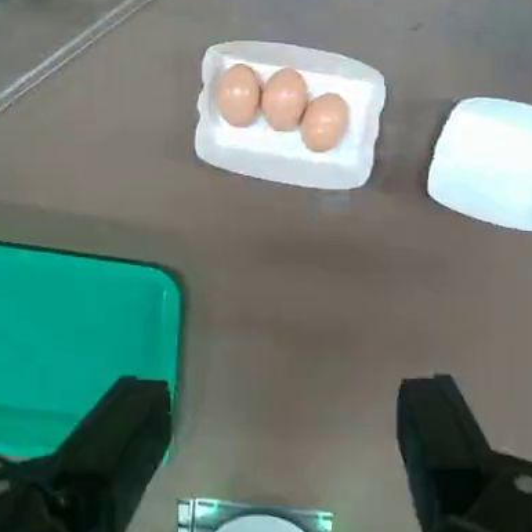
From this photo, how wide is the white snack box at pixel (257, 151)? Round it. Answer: 18 centimeters
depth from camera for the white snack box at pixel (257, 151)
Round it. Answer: 54 centimeters
